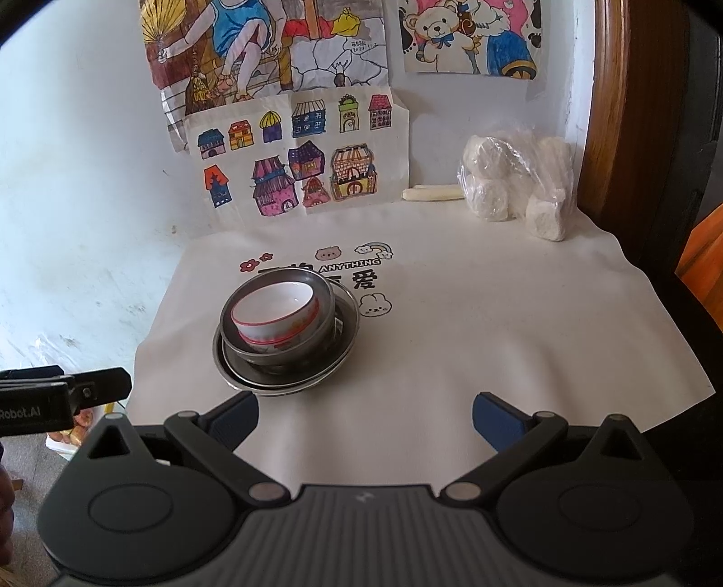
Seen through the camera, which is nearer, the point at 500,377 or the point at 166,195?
the point at 500,377

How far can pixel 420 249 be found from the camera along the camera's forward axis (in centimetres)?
48.8

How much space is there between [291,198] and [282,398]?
383 mm

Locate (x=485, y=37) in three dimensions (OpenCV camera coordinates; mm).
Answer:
(199, -461, 390)

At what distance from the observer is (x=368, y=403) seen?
325mm

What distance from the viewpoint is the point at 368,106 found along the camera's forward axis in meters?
0.472

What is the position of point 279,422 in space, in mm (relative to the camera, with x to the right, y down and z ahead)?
(-86, 109, 315)

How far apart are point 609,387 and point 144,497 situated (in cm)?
40.0

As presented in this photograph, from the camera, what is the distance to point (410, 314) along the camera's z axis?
0.400 m

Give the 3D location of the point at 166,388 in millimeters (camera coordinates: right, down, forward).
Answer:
(-245, 92, 351)

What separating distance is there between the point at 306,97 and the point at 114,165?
37.5 centimetres

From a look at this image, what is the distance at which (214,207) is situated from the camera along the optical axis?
55.5 centimetres

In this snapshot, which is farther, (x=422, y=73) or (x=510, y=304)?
(x=422, y=73)

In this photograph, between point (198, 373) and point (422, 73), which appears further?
point (422, 73)

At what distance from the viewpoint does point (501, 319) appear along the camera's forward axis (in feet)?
1.247

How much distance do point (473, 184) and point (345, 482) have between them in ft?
1.531

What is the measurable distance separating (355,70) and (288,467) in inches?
21.47

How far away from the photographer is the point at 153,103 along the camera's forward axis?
15.32 inches

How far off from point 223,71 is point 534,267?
562 millimetres

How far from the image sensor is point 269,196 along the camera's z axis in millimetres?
562

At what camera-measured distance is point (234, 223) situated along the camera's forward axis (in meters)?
0.585

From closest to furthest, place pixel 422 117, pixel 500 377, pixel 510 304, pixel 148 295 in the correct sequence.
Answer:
1. pixel 500 377
2. pixel 510 304
3. pixel 422 117
4. pixel 148 295

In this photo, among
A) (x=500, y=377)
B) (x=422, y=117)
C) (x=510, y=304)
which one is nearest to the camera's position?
(x=500, y=377)
